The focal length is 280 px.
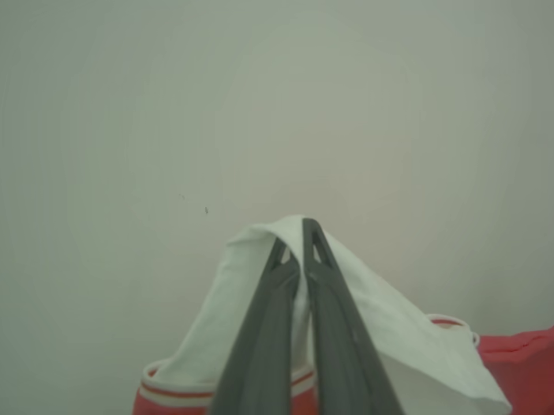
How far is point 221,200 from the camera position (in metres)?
0.365

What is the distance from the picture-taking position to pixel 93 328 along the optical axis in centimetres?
33.6

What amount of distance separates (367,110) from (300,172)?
139 millimetres

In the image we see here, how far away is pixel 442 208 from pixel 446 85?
0.209 metres

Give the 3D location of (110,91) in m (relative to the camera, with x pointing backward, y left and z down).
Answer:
(-0.318, 0.184, -0.129)

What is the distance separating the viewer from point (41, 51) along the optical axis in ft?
0.974

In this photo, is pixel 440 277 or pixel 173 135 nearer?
pixel 173 135

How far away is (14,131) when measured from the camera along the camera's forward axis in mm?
291

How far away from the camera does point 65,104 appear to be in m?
0.306

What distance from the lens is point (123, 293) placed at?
0.342m

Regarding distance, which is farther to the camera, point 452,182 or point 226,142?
point 452,182

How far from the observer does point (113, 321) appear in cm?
34.2

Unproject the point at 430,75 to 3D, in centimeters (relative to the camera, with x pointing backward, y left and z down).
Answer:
(-43.6, -24.6, -21.2)

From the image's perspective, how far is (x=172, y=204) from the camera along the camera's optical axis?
13.63 inches

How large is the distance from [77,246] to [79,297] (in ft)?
0.203

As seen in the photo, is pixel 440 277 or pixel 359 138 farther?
pixel 440 277

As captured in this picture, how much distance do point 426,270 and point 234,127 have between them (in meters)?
0.420

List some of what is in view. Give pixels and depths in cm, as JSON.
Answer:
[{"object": "plain pale wall", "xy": [92, 115], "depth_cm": 31.1}]
